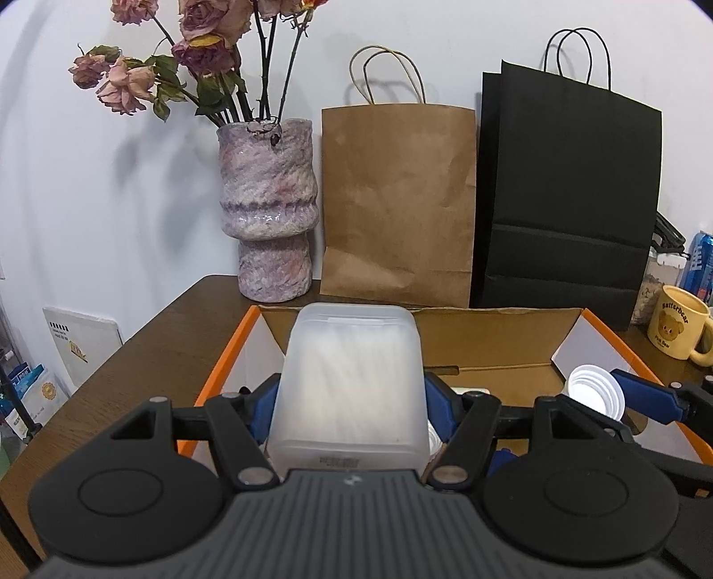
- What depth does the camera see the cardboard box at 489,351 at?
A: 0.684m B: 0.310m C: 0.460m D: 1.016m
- B
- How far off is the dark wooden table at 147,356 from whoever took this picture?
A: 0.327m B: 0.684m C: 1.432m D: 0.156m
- A
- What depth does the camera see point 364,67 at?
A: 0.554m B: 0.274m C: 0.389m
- C
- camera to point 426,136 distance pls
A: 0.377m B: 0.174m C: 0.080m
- A
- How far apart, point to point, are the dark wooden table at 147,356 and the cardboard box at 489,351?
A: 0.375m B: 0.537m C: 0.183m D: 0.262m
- A
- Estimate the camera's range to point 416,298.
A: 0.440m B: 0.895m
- A
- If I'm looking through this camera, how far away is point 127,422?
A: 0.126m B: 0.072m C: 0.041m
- B
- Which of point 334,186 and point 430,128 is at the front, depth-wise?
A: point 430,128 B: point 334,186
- A
